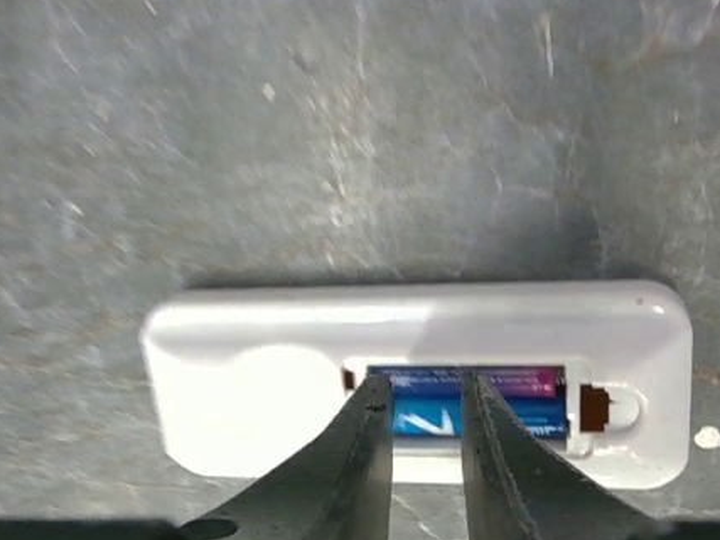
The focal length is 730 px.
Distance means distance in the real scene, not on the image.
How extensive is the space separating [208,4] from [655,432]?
14.1cm

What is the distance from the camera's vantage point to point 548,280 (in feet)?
0.563

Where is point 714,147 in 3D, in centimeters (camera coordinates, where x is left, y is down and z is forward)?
(-7.7, -2.7, 15.3)

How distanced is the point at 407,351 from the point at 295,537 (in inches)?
3.82

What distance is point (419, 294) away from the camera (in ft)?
0.558

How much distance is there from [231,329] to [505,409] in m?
0.077

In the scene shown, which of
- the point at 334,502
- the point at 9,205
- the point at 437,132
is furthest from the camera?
the point at 9,205

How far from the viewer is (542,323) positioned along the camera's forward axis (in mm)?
156

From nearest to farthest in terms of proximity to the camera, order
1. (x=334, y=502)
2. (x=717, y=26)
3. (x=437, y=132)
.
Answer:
(x=334, y=502)
(x=717, y=26)
(x=437, y=132)

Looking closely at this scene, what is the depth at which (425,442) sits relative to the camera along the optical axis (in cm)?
17.0

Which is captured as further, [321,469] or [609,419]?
[609,419]

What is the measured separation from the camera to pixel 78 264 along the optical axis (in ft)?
0.675

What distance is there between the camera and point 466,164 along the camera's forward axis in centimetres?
16.9

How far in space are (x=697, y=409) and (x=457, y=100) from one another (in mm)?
94

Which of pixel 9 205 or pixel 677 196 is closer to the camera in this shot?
pixel 677 196

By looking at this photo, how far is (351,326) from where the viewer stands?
0.169 meters

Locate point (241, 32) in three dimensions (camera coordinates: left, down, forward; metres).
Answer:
(0.027, -0.055, 0.175)

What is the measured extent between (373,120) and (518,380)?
0.225ft

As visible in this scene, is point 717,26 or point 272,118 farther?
point 272,118

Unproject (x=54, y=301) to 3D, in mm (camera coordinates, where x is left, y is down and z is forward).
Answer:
(84, 9, 212)

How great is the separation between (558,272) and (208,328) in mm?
84

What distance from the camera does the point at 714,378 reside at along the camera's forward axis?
166mm

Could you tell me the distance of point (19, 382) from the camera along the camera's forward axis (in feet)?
0.733
